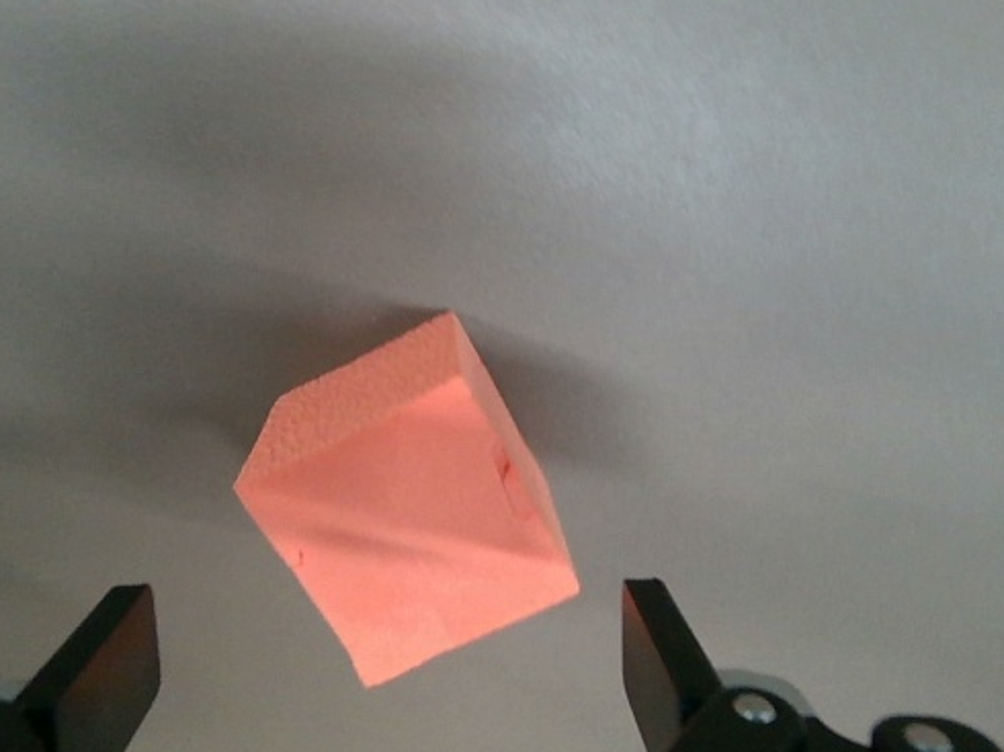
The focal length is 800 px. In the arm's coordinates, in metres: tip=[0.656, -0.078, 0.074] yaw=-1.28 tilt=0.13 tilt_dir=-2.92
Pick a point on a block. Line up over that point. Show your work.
Block: at (408, 503)
Where the gripper would land: (397, 543)
Error right in the picture ≈ 0.003 m
Error up in the picture ≈ 0.011 m
Picture right, in the arm's axes = (cos(yaw), sin(yaw)) = (cos(-1.28), sin(-1.28)) = (0.287, -0.958)
Picture up, in the arm's axes = (-sin(yaw), cos(yaw)) = (0.958, 0.287)
Move = error right × picture right + error up × picture up = 0.003 × (0.287, -0.958) + 0.011 × (0.958, 0.287) = (0.011, 0.000) m
New position = tip + move = (0.656, -0.078) + (0.011, 0.000) = (0.667, -0.078) m
Distance to move = √(0.011² + 0.000²) = 0.011 m
Lined up already (within 0.02 m)? 0.011 < 0.02, so yes
